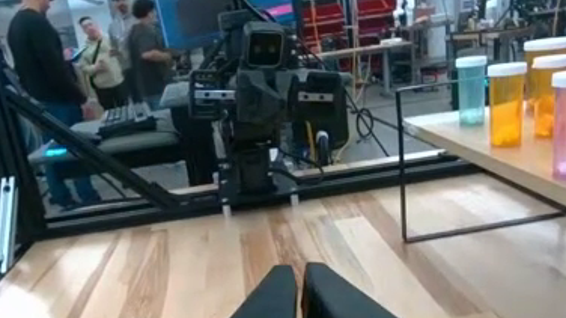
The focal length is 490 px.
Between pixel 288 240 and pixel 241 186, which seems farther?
pixel 241 186

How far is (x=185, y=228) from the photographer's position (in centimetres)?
66.9

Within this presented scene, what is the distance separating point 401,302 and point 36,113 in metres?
0.574

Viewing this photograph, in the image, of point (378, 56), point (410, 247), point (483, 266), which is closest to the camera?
point (483, 266)

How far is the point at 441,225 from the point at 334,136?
17.2cm

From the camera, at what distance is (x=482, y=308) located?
16.75 inches

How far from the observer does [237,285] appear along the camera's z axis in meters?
0.501

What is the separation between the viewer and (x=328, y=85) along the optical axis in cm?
60.3

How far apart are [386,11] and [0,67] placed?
12.287 ft

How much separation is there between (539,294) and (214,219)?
1.374ft

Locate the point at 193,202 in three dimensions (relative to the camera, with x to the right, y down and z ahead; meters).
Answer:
(-0.136, 0.066, 0.729)

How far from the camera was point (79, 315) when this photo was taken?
463 millimetres

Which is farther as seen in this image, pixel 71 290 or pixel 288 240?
pixel 288 240

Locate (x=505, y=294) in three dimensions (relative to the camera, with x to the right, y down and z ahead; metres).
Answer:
(0.200, 0.123, 0.444)

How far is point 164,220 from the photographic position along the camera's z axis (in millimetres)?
716

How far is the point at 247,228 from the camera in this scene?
2.123 ft

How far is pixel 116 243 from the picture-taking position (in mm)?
641

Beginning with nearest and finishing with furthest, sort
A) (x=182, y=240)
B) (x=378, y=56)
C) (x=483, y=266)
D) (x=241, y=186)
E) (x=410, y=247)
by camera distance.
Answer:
(x=483, y=266) < (x=410, y=247) < (x=182, y=240) < (x=241, y=186) < (x=378, y=56)

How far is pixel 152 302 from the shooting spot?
479 mm

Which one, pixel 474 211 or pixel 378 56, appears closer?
pixel 474 211

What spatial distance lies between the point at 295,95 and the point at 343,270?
217 millimetres

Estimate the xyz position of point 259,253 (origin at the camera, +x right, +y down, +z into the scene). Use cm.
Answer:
(-2.8, 11.2, 57.0)

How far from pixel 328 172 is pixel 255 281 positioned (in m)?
0.329
